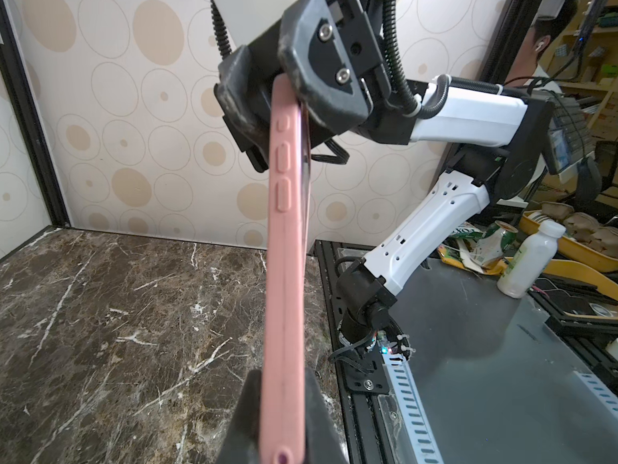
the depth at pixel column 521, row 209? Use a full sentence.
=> Looking through the camera, pixel column 521, row 209 is about 123.3 cm away.
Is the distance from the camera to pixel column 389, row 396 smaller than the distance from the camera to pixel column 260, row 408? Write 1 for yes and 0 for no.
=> 0
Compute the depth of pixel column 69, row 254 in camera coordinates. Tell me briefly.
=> Pixel column 69, row 254 sits 55.8 cm from the camera.
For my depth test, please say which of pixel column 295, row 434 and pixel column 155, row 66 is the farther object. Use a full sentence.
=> Between pixel column 295, row 434 and pixel column 155, row 66, the greater distance from the camera belongs to pixel column 155, row 66.
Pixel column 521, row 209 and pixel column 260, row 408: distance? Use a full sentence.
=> The distance of pixel column 521, row 209 from pixel column 260, row 408 is about 147.1 cm.
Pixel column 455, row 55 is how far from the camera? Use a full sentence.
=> As far as I can tell, pixel column 455, row 55 is 59.9 cm from the camera.
